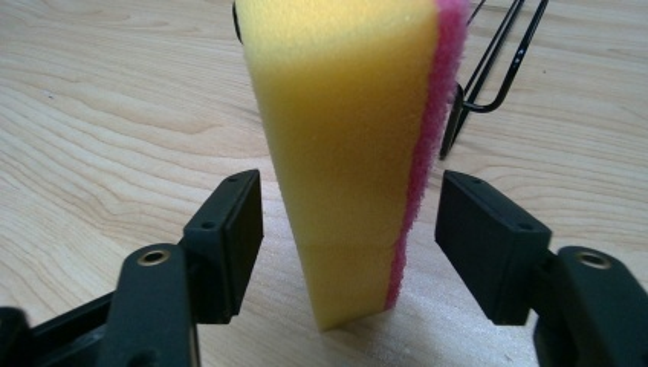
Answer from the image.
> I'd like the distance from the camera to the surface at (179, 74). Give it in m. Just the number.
0.242
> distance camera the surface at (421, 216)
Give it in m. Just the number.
0.149
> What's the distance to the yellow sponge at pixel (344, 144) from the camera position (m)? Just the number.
0.054
